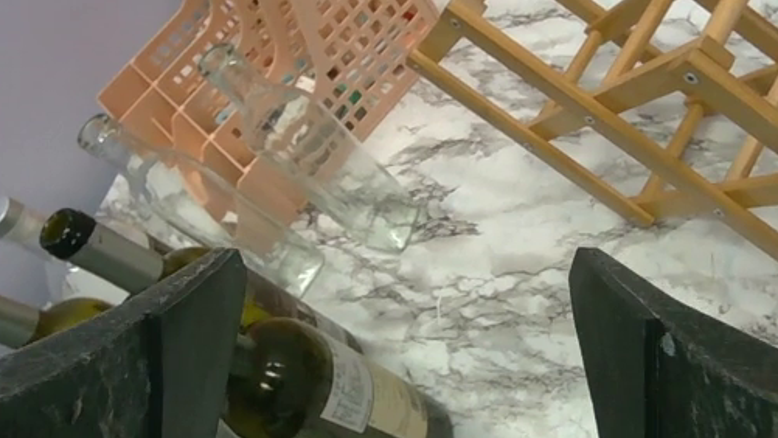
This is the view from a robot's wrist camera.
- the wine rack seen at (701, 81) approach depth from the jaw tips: 15.9 centimetres
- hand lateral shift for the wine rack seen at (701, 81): right 13.3 centimetres
